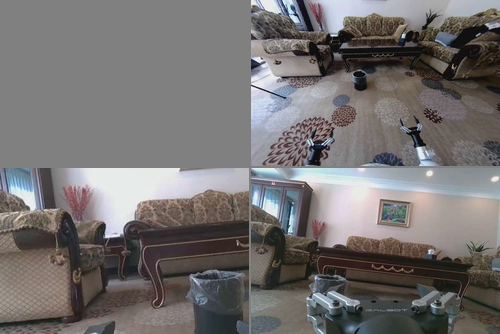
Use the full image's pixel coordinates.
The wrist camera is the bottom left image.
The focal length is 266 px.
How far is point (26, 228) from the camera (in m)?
1.34
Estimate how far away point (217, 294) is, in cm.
107.0
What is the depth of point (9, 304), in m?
1.51
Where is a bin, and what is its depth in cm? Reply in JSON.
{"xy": [216, 306], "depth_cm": 107.6}
